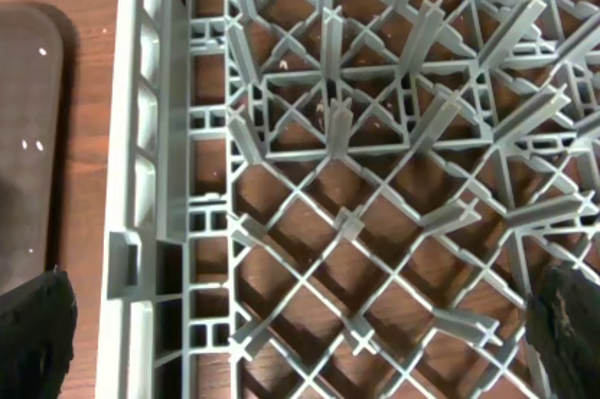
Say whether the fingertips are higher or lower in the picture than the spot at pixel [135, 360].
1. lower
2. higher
2. higher
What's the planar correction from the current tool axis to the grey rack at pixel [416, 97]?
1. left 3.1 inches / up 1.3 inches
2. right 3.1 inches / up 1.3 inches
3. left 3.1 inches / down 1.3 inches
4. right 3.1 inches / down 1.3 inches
4. right 3.1 inches / down 1.3 inches
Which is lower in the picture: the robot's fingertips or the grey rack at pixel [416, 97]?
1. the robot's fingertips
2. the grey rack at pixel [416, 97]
1. the robot's fingertips
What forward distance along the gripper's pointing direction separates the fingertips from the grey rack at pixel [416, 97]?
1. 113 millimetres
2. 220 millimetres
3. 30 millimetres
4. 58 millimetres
2. 220 millimetres
